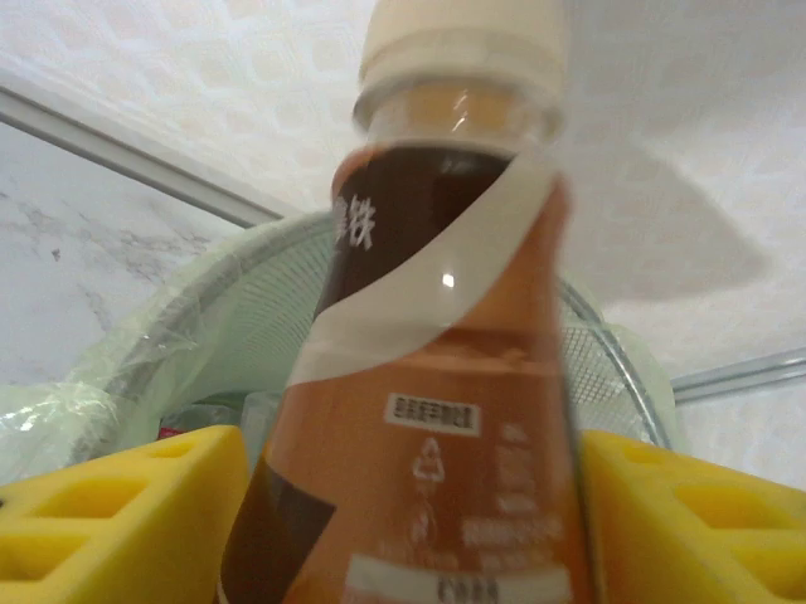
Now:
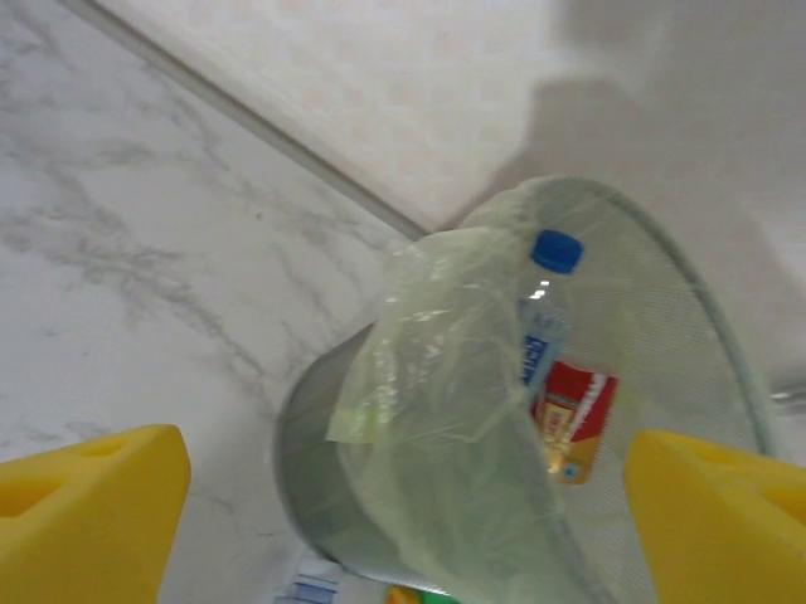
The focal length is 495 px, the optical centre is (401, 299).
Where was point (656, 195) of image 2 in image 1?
[572, 168]
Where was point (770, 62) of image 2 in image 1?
out of view
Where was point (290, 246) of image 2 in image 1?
[106, 285]
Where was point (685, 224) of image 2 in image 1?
[615, 199]
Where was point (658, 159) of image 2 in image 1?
[563, 123]
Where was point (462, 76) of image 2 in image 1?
[283, 39]
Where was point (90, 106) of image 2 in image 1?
out of view
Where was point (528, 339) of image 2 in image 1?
hidden
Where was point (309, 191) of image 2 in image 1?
[135, 208]
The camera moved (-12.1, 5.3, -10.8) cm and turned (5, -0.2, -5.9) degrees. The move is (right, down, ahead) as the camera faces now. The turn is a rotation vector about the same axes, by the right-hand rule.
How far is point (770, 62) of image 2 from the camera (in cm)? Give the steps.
Match in image 1: out of view, so can't triangulate
Depth: about 39.3 cm
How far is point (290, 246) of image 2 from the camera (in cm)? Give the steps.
Match in image 1: (106, 285)
Lens distortion: small
Without the rotation = (106, 285) rotated by (-5, 0.2, 5.9) degrees = (109, 298)
Parallax in x = 109 - 290 = -181 px
Pixels from centre = 109 - 401 = -292 px
Depth = (focal length * move right - pixels from centre * move ahead) / parallax = (495 * (-12.1) - (-292) * (-10.8)) / (-181) = (-5989.5 - 3153.6) / (-181) = -9143.1 / (-181) = 50.5 cm
